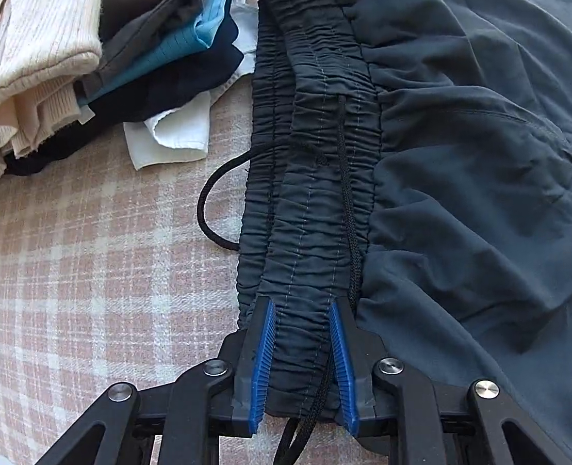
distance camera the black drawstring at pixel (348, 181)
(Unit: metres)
0.137 m
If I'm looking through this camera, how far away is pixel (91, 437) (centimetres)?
5.2 cm
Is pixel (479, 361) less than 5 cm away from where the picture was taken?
No
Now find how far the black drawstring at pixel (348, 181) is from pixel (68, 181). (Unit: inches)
7.5 in
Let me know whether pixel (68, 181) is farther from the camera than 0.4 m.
No
